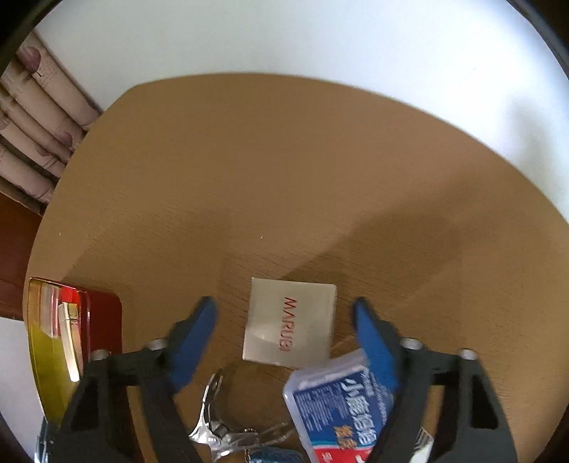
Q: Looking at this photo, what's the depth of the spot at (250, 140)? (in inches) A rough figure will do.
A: 8 in
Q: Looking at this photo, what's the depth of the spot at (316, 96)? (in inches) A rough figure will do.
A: 8 in
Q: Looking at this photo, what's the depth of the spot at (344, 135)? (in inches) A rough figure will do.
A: 7 in
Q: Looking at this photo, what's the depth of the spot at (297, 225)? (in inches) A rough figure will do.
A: 6 in
